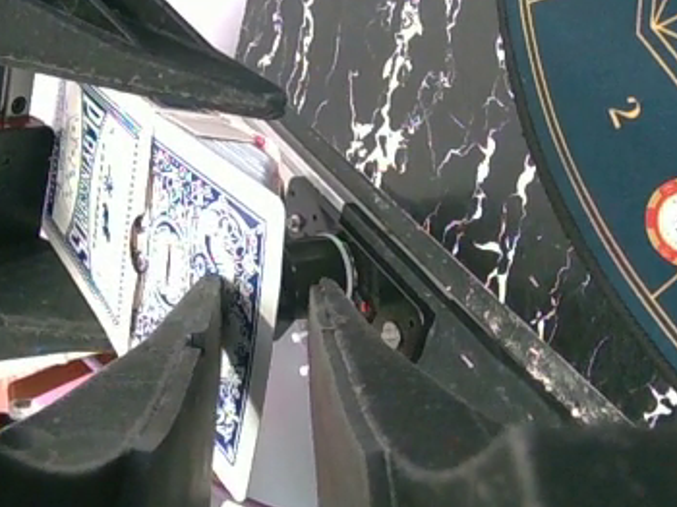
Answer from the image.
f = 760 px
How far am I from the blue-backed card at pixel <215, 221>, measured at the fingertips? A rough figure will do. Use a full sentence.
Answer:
The straight-line distance between the gripper tips and the blue-backed card at pixel <215, 221> is 18 mm.
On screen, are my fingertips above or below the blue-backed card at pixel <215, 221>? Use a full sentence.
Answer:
In the image, the fingertips are below the blue-backed card at pixel <215, 221>.
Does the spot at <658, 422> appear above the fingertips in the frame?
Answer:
No.
